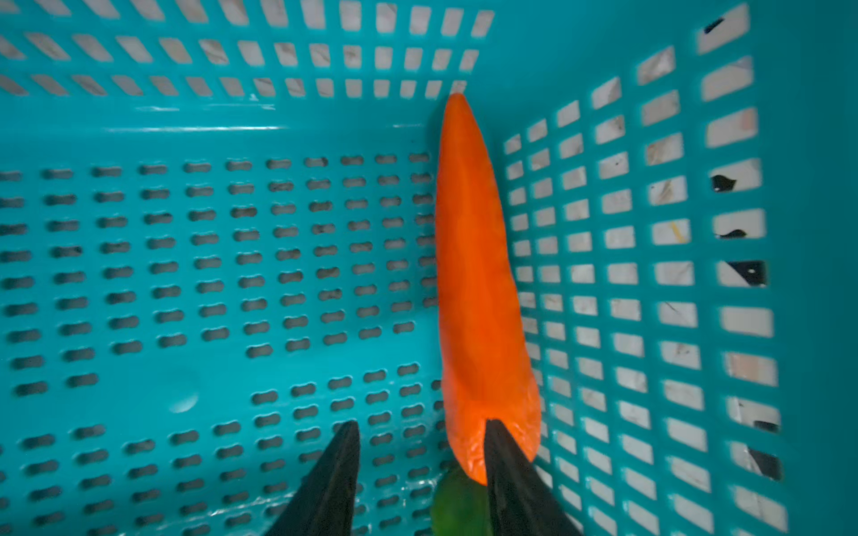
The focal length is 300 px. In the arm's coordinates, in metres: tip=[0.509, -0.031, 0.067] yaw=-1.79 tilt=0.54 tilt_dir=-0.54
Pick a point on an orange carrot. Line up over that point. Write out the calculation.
Orange carrot: at (474, 278)
Going straight down, the gripper lands at: (402, 386)
Offset right in the picture ≈ 0.025 m
Offset up in the picture ≈ 0.047 m
Picture right, in the arm's axes = (cos(yaw), sin(yaw)) = (cos(-1.79), sin(-1.79)) = (-0.217, -0.976)
Picture up, in the arm's axes = (-sin(yaw), cos(yaw)) = (0.976, -0.217)
Move = offset right * picture right + offset up * picture up = 0.025 * (-0.217, -0.976) + 0.047 * (0.976, -0.217) = (0.040, -0.035) m
Target = tip + move = (0.509, -0.031) + (0.040, -0.035) = (0.549, -0.066) m
Distance to move = sqrt(0.040^2 + (-0.035)^2) = 0.053 m
Lined up already (within 0.02 m)? 0.053 >= 0.02, so no
